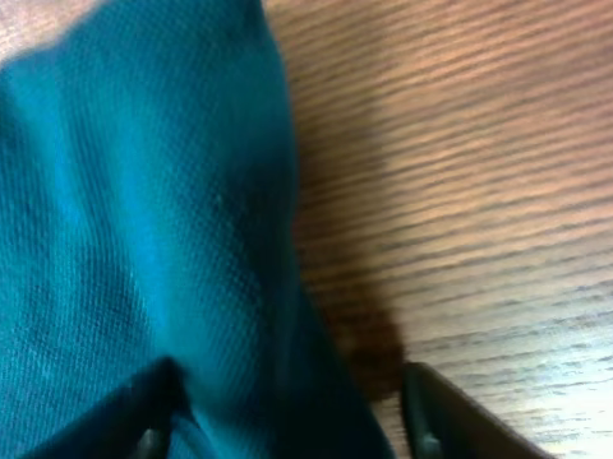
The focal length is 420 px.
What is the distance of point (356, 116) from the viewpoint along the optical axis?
93 millimetres

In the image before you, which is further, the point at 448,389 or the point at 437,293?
the point at 437,293

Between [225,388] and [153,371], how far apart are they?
0.015 meters

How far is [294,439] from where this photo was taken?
0.307 ft

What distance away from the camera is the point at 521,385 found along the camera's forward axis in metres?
0.098

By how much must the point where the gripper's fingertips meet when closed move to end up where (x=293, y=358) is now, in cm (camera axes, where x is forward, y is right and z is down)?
(-0.1, -0.1, -0.5)

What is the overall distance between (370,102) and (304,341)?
5.6cm

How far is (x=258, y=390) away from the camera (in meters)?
0.087

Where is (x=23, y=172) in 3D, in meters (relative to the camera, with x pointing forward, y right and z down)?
(0.100, -0.070, -0.014)

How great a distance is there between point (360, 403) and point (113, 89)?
9.2 centimetres

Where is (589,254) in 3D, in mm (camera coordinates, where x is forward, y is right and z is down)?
(91, 61, 5)

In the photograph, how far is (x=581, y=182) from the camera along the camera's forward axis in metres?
0.089

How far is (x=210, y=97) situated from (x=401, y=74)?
0.136 ft

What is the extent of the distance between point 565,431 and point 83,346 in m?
0.120

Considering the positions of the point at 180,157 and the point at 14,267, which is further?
the point at 14,267

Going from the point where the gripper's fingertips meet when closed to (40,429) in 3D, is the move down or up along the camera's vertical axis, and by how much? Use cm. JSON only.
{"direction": "down", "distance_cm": 2.1}

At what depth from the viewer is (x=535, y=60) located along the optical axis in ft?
0.282

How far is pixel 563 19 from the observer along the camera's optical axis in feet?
0.275

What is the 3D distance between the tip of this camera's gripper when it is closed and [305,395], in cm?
0.4

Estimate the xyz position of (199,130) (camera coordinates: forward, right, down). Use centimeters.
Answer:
(8.1, -2.1, -1.9)

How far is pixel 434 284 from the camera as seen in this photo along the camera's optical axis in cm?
9.7

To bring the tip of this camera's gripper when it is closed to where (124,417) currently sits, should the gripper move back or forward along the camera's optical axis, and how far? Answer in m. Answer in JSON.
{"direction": "back", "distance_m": 0.030}

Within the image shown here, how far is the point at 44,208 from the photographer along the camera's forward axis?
101 mm

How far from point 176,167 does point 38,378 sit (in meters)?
0.075
